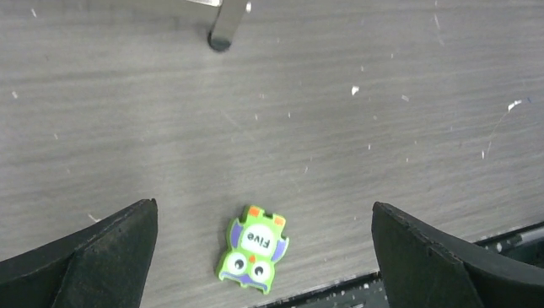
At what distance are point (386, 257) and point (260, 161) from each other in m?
0.229

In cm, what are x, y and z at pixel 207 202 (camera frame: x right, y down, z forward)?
(-5.8, 4.5, 32.9)

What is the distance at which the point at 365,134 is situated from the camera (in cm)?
39.2

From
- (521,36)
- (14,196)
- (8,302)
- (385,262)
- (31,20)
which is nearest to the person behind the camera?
(8,302)

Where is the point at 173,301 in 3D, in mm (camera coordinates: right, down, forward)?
(-85, 127, 307)

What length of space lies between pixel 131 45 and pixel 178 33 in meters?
0.044

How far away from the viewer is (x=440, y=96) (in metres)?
0.432

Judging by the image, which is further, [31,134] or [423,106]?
[423,106]

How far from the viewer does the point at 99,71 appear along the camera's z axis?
31.8cm

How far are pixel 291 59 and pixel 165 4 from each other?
14.1 centimetres

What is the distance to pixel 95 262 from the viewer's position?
0.094m

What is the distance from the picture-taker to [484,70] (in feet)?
1.513

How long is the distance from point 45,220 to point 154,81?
0.485ft

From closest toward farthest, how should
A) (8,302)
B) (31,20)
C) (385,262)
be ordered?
(8,302)
(385,262)
(31,20)

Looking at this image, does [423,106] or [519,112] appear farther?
[519,112]

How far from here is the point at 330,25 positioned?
15.72 inches

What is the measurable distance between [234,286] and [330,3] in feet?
1.017

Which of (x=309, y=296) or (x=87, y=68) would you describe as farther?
(x=309, y=296)

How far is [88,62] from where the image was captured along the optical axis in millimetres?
316

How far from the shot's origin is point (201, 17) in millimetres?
297

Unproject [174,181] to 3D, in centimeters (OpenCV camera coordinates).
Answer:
(-8.7, 2.5, 32.3)

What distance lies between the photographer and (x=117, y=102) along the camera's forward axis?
0.318 meters

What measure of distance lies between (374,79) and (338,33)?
0.211 ft
